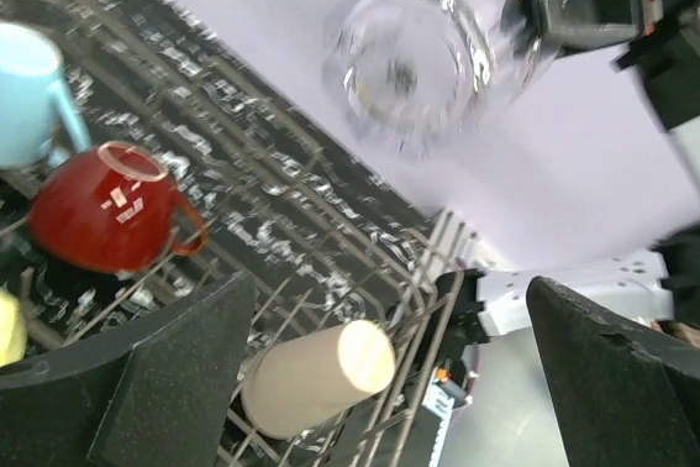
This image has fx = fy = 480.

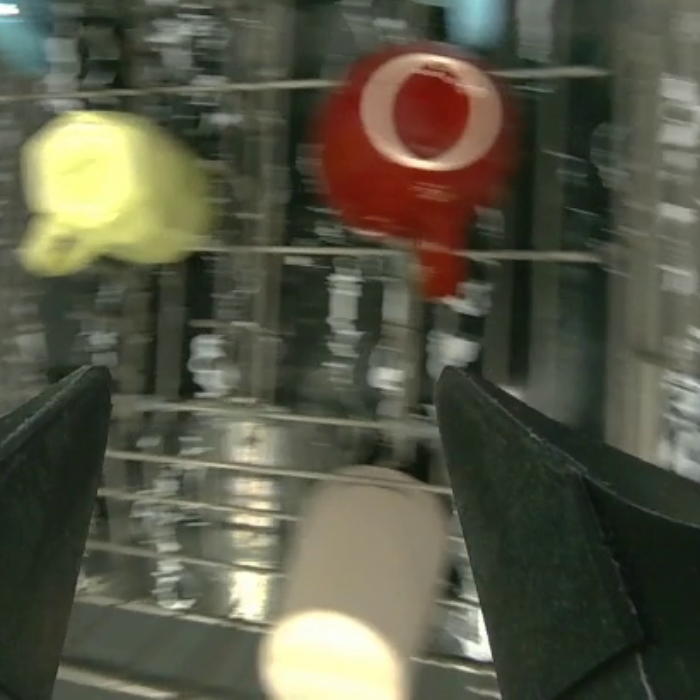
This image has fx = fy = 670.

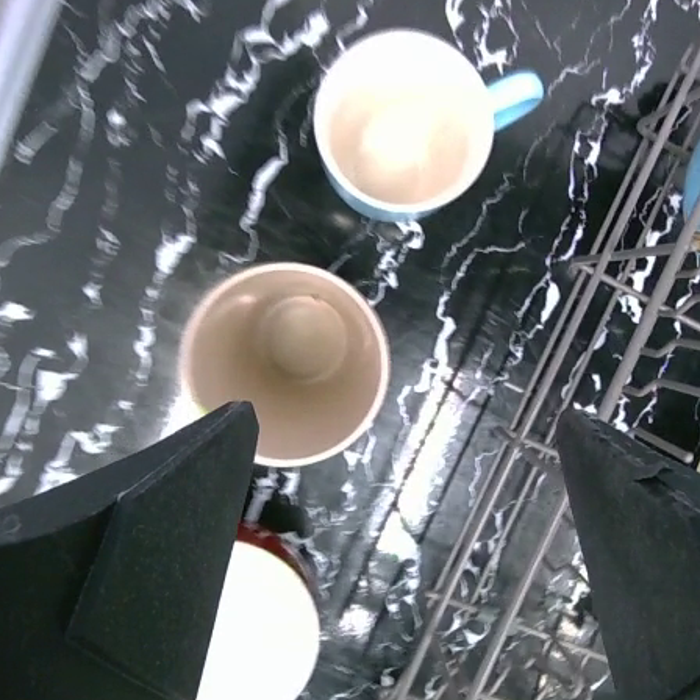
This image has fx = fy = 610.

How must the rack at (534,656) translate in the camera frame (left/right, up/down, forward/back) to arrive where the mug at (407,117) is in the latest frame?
3.5 inches to the left, 13.9 inches up, 2.6 inches back
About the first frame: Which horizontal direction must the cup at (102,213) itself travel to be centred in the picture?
right
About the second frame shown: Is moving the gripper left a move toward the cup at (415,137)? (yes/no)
no
